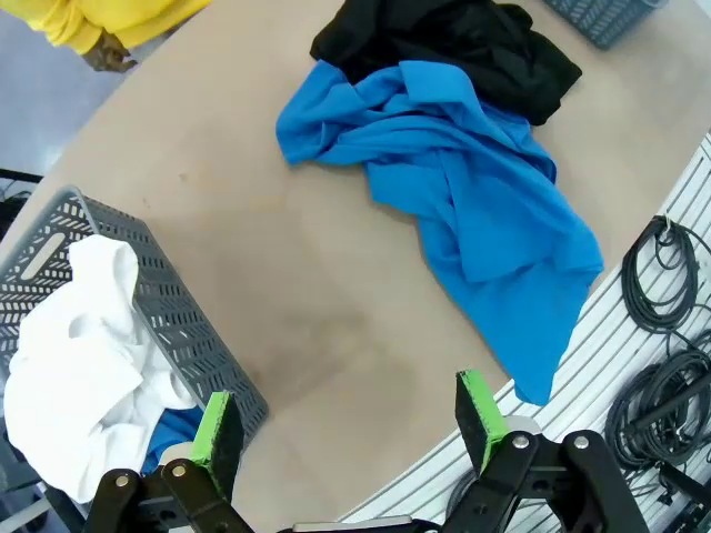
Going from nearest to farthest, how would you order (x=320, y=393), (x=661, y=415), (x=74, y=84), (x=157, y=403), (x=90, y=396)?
(x=90, y=396), (x=157, y=403), (x=320, y=393), (x=661, y=415), (x=74, y=84)

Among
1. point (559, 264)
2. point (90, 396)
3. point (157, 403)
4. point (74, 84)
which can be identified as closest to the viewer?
point (90, 396)

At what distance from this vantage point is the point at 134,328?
0.960ft

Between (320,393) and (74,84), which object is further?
(74,84)

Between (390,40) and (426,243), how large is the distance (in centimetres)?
20.6

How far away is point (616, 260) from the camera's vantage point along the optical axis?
0.386m

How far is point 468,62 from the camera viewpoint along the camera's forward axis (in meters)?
0.316

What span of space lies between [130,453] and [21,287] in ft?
0.825

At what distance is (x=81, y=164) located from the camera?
43.7 centimetres

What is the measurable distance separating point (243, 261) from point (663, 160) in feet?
1.707

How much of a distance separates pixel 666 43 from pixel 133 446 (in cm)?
79.8

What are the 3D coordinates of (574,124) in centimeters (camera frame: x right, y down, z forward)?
(25.4, -16.6, 39.4)

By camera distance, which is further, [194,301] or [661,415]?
[661,415]

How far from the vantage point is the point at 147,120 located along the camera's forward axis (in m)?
0.432

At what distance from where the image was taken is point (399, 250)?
404 mm

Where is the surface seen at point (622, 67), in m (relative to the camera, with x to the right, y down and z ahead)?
(0.348, -0.262, 0.390)

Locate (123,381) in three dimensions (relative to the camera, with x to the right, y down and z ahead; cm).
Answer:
(-17.5, 8.5, 26.3)

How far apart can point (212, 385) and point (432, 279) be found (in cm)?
23.4

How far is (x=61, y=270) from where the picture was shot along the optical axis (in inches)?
15.43

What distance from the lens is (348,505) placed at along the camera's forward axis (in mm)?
396

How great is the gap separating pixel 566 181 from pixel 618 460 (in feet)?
1.470

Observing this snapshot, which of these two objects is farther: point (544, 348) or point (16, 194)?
point (16, 194)

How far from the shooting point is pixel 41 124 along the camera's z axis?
141.7 cm
